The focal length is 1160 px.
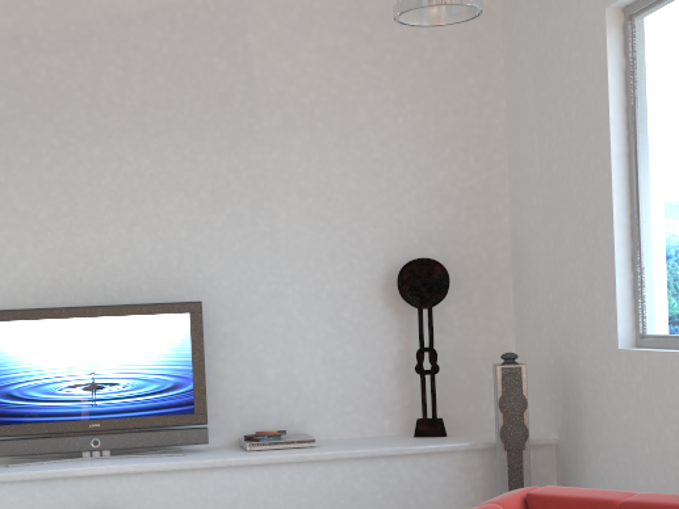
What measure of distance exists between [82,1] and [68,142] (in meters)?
0.87

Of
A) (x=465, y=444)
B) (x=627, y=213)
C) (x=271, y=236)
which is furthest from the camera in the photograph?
(x=271, y=236)

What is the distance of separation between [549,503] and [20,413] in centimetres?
358

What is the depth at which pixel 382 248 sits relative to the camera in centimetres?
755

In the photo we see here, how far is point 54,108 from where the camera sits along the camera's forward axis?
23.5 feet

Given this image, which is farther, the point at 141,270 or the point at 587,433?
the point at 141,270

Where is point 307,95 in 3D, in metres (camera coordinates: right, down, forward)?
(-0.20, -1.01, 7.50)

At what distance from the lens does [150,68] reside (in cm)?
729

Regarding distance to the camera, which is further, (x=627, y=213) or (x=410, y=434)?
(x=410, y=434)

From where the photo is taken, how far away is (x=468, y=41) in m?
7.76

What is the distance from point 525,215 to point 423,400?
1.34m

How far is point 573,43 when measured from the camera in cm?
674

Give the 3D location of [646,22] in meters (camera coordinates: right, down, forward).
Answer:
(1.57, -1.18, 6.17)

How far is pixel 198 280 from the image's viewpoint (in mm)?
7281

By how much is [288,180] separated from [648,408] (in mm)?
2721

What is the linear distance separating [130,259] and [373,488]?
206 cm

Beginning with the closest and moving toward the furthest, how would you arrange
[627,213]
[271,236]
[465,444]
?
[627,213] < [465,444] < [271,236]

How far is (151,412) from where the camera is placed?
693 centimetres

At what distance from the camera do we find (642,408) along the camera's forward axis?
599 centimetres

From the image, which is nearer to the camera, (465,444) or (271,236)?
(465,444)

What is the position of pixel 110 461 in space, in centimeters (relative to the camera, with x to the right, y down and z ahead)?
(-134, 121, 671)

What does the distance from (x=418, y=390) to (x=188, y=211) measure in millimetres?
1873

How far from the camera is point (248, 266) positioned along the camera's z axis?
7.36m
